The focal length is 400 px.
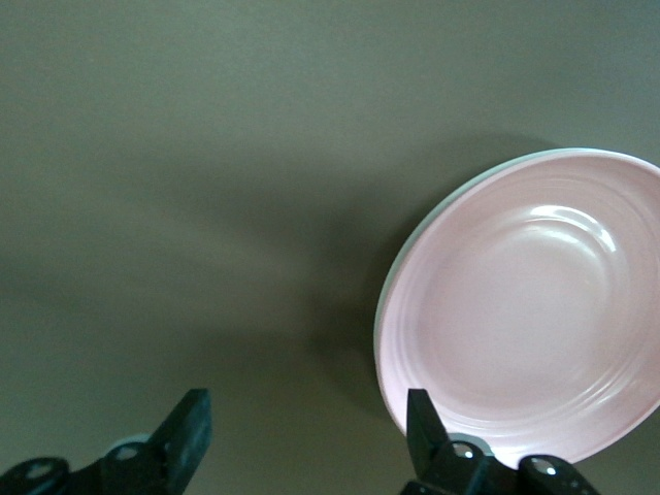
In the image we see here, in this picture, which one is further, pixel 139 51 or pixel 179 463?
pixel 139 51

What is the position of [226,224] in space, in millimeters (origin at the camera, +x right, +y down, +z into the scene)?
(-57, -15, 215)

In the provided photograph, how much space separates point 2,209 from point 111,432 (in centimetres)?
14.5

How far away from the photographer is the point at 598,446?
27.1 cm

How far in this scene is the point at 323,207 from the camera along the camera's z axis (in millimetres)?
217

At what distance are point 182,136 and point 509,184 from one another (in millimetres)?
171

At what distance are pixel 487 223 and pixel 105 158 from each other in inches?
7.99

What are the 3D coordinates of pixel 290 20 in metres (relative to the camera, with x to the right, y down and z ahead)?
(-0.020, -0.110, 0.188)

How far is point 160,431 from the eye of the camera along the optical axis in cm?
12.1

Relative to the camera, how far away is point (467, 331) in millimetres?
243

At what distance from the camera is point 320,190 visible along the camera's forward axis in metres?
0.21

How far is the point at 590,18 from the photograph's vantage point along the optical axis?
0.20 m

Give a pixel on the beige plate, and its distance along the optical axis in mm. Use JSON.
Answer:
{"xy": [397, 273], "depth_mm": 214}

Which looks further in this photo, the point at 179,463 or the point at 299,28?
the point at 299,28

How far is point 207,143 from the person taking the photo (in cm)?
20.1

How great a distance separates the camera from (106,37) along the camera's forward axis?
183mm

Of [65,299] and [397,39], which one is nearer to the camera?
[397,39]

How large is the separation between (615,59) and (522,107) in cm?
5.4
